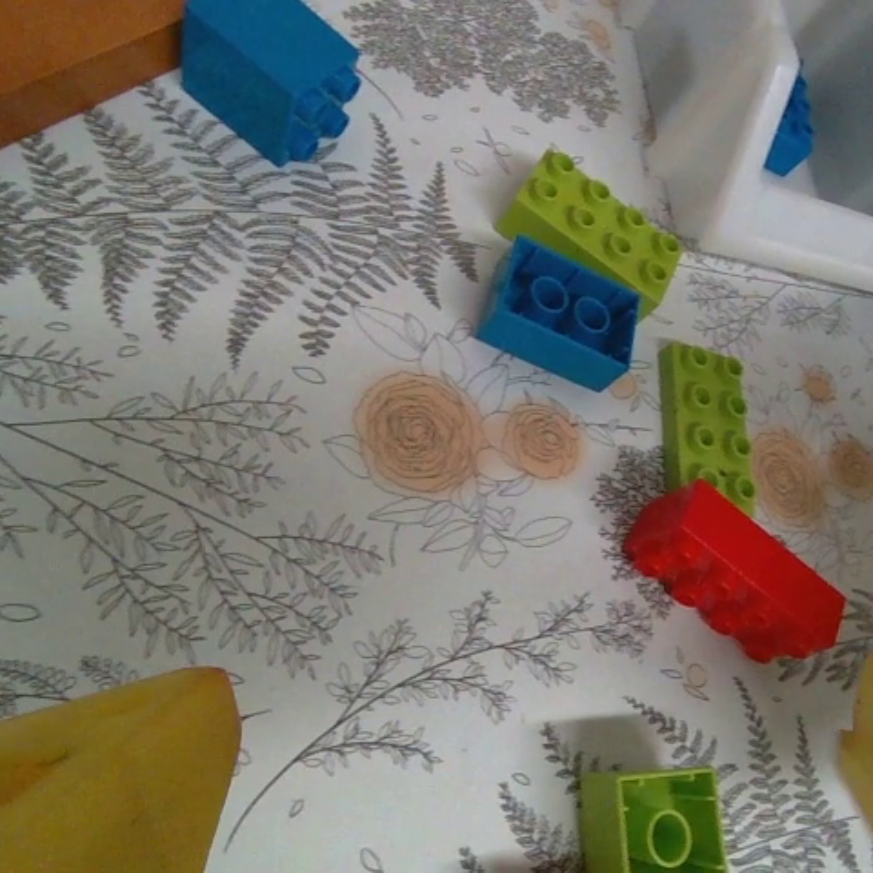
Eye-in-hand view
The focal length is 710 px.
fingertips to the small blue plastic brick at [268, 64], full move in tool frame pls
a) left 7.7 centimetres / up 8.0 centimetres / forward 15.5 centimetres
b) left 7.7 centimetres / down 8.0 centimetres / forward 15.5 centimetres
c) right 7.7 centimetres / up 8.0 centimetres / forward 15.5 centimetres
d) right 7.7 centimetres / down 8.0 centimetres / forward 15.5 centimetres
a) left 7.7 centimetres / up 8.0 centimetres / forward 15.5 centimetres
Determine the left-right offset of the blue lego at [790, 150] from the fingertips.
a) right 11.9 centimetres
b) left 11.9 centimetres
a) right 11.9 centimetres
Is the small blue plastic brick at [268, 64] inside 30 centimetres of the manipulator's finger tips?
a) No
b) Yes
b) Yes
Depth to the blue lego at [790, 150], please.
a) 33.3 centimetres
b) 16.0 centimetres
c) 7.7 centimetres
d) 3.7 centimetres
a) 33.3 centimetres
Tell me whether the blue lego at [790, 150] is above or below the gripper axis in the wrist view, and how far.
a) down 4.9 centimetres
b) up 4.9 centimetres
b) up 4.9 centimetres
